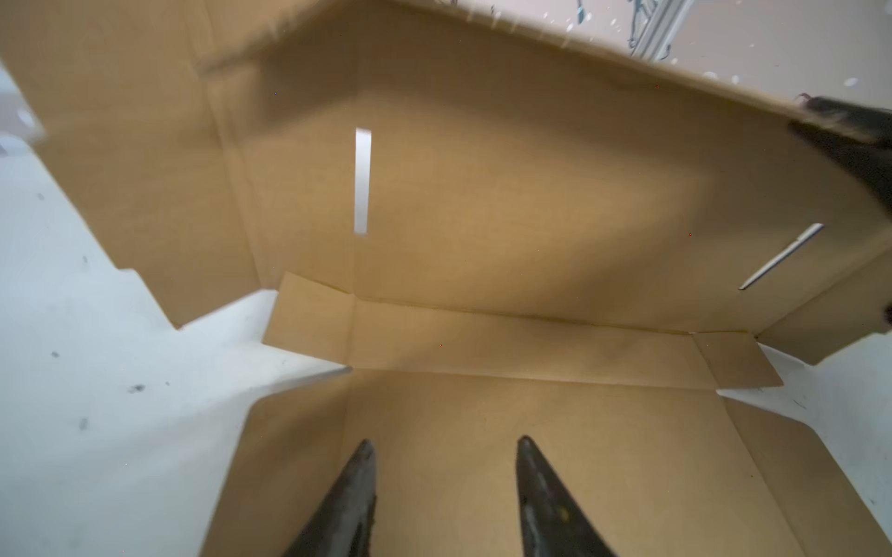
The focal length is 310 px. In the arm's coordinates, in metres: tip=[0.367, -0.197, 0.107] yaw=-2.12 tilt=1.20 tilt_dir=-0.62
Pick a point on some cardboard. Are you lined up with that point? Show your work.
Cardboard: at (776, 447)
Going straight down, the gripper lands at: (415, 501)
Error right in the picture ≈ 0.249 m
Error up in the picture ≈ 0.032 m
Picture right, in the arm's axes = (cos(yaw), sin(yaw)) = (cos(-2.12), sin(-2.12)) = (-0.522, -0.853)
Picture up, in the arm's axes = (-sin(yaw), cos(yaw)) = (0.853, -0.522)
Move = error right · picture right + error up · picture up = 0.249 · (-0.522, -0.853) + 0.032 · (0.853, -0.522) = (-0.103, -0.229) m
Target = tip + move = (0.367, -0.197) + (-0.103, -0.229) = (0.264, -0.426) m
Distance to move = √((-0.103)² + (-0.229)²) = 0.251 m
Lined up (within 0.02 m)? 0.251 ≥ 0.02, so no
